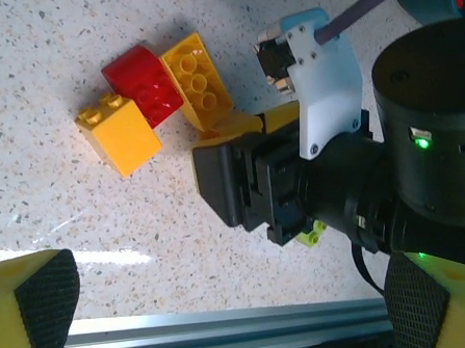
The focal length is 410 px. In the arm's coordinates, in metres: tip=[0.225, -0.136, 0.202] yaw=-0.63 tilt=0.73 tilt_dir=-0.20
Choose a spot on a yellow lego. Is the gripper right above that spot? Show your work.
Yellow lego: at (115, 128)
Spot straight below the gripper: (31, 132)
Gap right in the picture ≈ 0.040 m
Gap up in the picture ≈ 0.002 m
Picture right, in the arm's axes = (cos(yaw), sin(yaw)) = (cos(-0.63), sin(-0.63)) = (0.808, -0.589)
Picture up, in the arm's axes = (-sin(yaw), cos(yaw)) = (0.589, 0.808)
Move = gap right × picture right + gap up × picture up = 0.040 × (0.808, -0.589) + 0.002 × (0.589, 0.808) = (0.033, -0.022) m
New position = tip + move = (0.225, -0.136) + (0.033, -0.022) = (0.258, -0.158) m
Length of the move = √(0.033² + (-0.022)²) = 0.040 m
Lined up (within 0.02 m)? 0.040 ≥ 0.02, so no
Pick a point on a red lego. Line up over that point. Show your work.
Red lego: at (136, 76)
Spot straight below the gripper: (31, 132)
Gap right in the picture ≈ 0.060 m
Gap up in the picture ≈ 0.031 m
Picture right, in the arm's axes = (cos(yaw), sin(yaw)) = (cos(-0.63), sin(-0.63)) = (0.808, -0.589)
Picture up, in the arm's axes = (-sin(yaw), cos(yaw)) = (0.589, 0.808)
Move = gap right × picture right + gap up × picture up = 0.060 × (0.808, -0.589) + 0.031 × (0.589, 0.808) = (0.067, -0.010) m
New position = tip + move = (0.225, -0.136) + (0.067, -0.010) = (0.292, -0.146) m
Length of the move = √(0.067² + (-0.010)²) = 0.068 m
Already lined up (within 0.02 m)? 0.068 ≥ 0.02, so no
